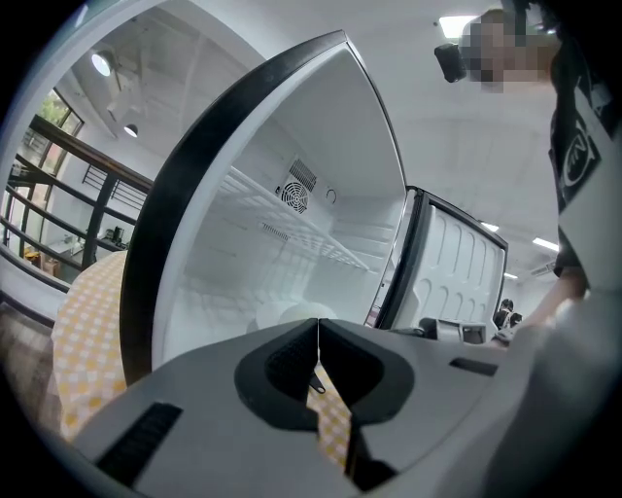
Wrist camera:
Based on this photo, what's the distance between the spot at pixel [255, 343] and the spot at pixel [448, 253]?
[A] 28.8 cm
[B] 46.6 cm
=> [B]
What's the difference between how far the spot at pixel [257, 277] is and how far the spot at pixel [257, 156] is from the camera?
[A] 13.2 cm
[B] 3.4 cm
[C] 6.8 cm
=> [C]
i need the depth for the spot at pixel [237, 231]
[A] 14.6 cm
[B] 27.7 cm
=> [B]
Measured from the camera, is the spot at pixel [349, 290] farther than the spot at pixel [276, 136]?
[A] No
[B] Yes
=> [B]
